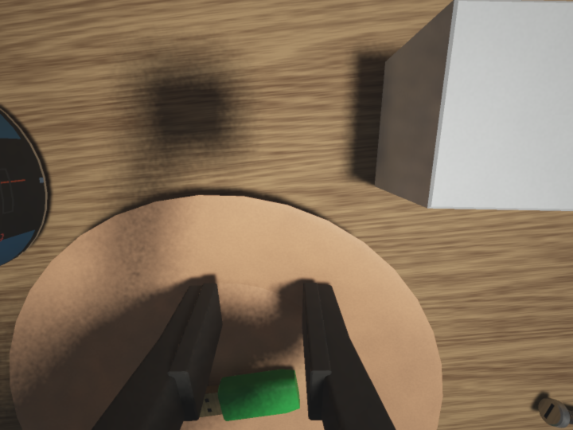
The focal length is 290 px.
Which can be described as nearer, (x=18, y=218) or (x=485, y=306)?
(x=18, y=218)

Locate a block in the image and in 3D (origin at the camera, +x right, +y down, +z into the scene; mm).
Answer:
(482, 109), at (45, -24, 66)

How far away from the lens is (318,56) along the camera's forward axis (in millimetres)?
105

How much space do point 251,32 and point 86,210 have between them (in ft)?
0.32

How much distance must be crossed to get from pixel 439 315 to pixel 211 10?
15.5 centimetres

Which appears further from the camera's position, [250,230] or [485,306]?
[485,306]

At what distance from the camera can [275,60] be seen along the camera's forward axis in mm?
105

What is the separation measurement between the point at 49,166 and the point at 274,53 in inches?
3.92

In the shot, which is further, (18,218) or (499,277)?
(499,277)

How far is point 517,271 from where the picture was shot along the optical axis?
0.405ft

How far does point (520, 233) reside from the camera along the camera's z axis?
0.12m

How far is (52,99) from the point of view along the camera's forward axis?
109 millimetres

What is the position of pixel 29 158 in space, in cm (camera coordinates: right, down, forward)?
(-9.5, -2.1, 10.6)

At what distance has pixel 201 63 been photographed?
0.11 metres

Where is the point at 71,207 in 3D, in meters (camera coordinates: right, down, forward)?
(-0.089, -0.003, 0.118)

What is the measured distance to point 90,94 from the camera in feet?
0.36

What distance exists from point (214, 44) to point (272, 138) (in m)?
0.04

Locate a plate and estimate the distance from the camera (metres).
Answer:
(260, 302), 0.123 metres

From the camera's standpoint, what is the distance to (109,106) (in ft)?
0.36

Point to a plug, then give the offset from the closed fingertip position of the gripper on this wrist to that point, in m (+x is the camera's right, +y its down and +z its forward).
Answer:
[252,395], offset (-0.004, 0.040, 0.006)
